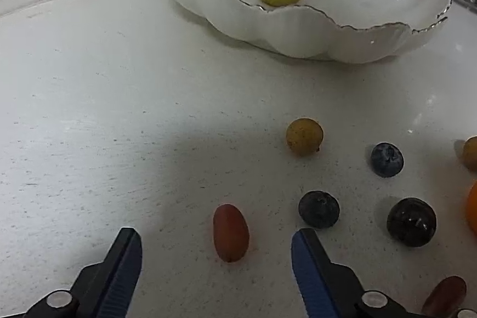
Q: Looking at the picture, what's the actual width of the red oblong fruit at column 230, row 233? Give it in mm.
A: 18 millimetres
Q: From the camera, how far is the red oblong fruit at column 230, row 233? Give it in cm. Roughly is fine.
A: 16 centimetres
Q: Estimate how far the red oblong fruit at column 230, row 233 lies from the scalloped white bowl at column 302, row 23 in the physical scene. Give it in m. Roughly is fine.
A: 0.13 metres
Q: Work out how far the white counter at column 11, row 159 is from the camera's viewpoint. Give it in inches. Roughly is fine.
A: 8 inches
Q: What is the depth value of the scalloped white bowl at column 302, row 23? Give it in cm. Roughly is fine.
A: 19 centimetres
